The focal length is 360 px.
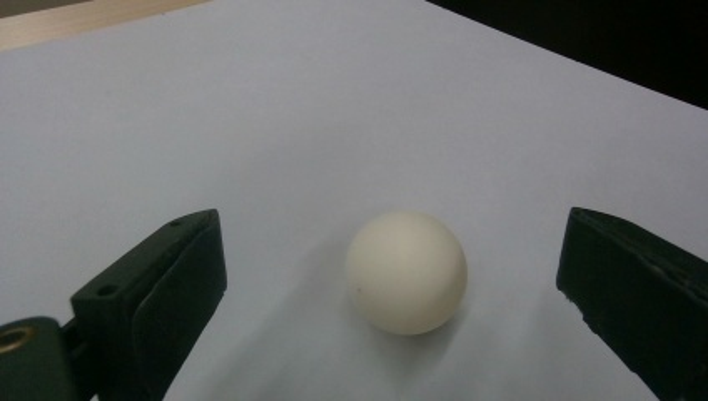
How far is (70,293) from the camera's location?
126 millimetres

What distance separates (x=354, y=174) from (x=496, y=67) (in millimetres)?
157

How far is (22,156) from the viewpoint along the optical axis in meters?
0.165

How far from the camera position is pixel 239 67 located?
23.0cm

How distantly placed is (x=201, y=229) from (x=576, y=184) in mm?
188

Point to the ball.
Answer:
(406,271)

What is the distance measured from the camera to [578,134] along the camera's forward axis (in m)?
0.218

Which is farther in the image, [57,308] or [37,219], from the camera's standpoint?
[37,219]

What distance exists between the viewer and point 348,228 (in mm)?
156

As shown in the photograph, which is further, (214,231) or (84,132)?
(84,132)

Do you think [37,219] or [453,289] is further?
[37,219]

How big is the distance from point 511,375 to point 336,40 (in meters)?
0.236

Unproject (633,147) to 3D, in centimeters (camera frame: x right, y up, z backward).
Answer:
(16.7, 3.2, -21.5)

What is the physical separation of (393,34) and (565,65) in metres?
0.133

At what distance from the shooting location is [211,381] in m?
0.112

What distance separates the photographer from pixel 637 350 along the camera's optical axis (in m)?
0.063

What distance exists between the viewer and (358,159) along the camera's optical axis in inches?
7.29

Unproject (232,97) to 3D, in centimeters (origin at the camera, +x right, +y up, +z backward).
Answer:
(-7.0, 5.9, -20.9)
